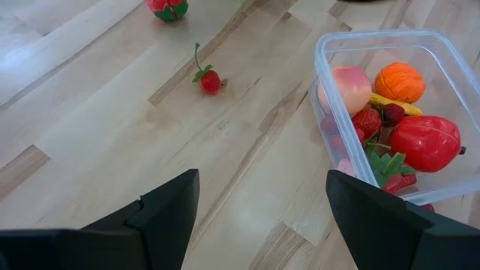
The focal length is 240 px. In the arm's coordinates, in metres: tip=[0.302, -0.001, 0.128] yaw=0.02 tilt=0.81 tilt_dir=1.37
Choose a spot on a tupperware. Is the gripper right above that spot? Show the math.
Tupperware: at (390, 45)
Where the gripper would land: (221, 215)
Gap right in the picture ≈ 0.170 m
Gap up in the picture ≈ 0.175 m
Picture right, in the arm's axes = (cos(yaw), sin(yaw)) = (cos(0.02), sin(0.02)) = (1.000, 0.020)
Picture up, in the arm's axes = (-sin(yaw), cos(yaw)) = (-0.020, 1.000)
Move = gap right · picture right + gap up · picture up = 0.170 · (1.000, 0.020) + 0.175 · (-0.020, 1.000) = (0.167, 0.178) m
Goal = tip + move = (0.302, -0.001) + (0.167, 0.178) = (0.469, 0.177) m
Length of the move = √(0.167² + 0.178²) = 0.244 m
Lined up (within 0.02 m)? 0.244 ≥ 0.02, so no
